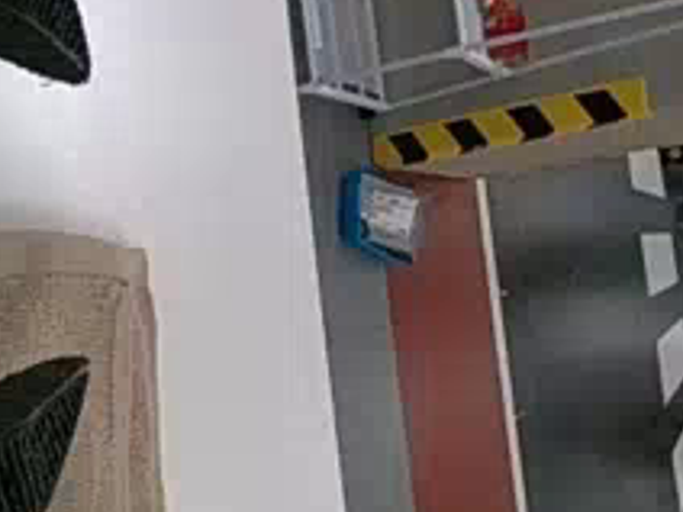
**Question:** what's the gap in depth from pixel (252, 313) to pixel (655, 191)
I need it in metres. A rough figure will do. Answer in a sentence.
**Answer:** My estimate is 6.7 m.

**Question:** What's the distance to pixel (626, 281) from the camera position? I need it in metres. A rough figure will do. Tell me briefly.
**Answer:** Around 5.3 m.

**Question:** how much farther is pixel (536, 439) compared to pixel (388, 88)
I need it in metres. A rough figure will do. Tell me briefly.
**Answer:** Roughly 1.1 m.

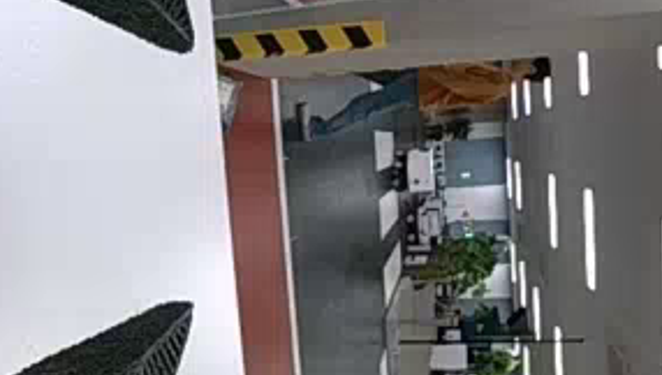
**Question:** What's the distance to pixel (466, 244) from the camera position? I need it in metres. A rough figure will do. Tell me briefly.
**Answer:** Around 9.0 m.

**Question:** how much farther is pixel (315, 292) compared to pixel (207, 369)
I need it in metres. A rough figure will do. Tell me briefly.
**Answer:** Roughly 3.3 m.

